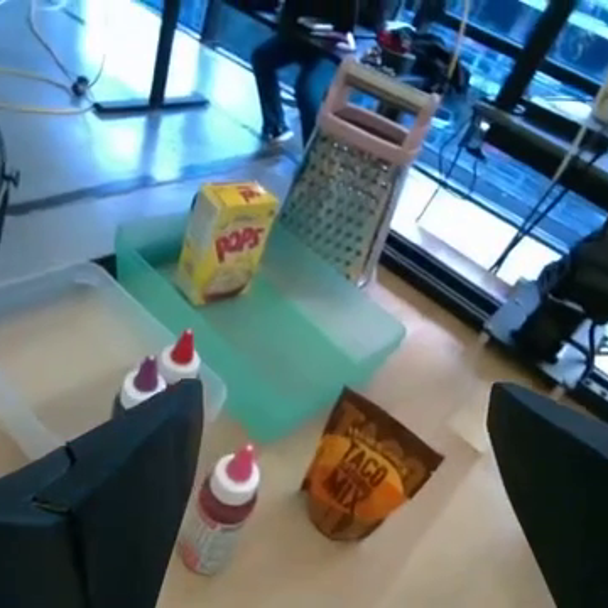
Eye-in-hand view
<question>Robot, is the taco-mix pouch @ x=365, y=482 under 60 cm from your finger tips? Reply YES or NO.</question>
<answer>YES</answer>
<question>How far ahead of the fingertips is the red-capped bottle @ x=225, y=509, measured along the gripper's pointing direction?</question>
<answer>about 16.6 cm</answer>
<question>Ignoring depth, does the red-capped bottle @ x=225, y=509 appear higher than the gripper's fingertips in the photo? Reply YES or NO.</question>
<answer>NO</answer>
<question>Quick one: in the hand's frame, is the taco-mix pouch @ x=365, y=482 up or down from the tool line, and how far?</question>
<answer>19.1 cm down</answer>
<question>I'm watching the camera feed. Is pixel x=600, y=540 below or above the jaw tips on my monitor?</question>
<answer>below</answer>
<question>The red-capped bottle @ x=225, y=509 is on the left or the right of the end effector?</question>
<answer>left</answer>
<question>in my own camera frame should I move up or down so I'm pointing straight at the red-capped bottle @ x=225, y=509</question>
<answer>down</answer>
